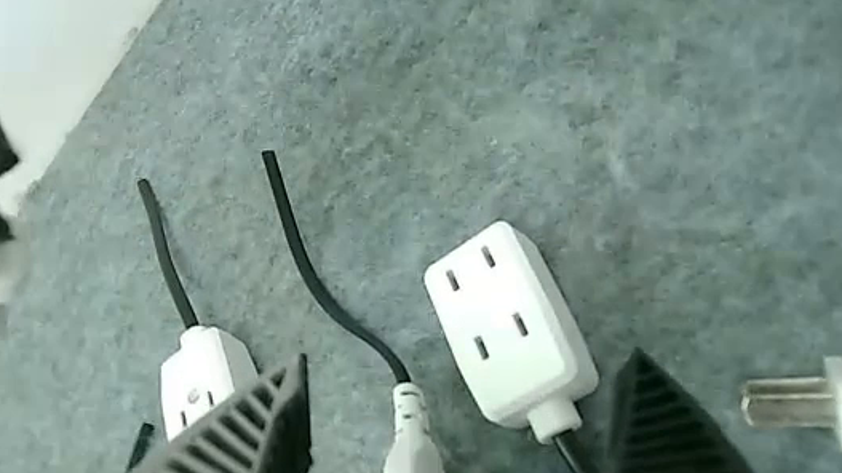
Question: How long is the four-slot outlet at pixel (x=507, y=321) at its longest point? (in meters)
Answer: It's 0.056m long.

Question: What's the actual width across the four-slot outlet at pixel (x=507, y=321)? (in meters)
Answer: It's about 0.031m across.

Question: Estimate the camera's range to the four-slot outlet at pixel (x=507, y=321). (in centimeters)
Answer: I'd estimate 18.2cm.

